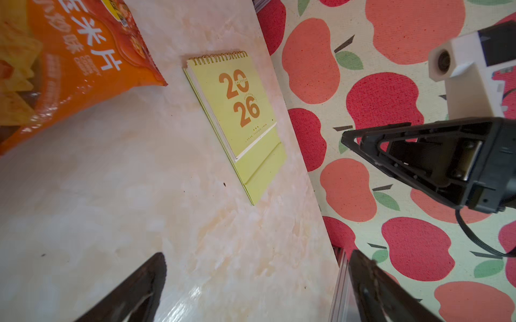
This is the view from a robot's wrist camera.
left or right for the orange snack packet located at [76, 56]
left
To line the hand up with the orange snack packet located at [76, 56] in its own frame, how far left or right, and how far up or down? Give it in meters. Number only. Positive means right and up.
(-0.121, 0.090)
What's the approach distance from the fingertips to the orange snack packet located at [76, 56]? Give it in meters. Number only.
0.076
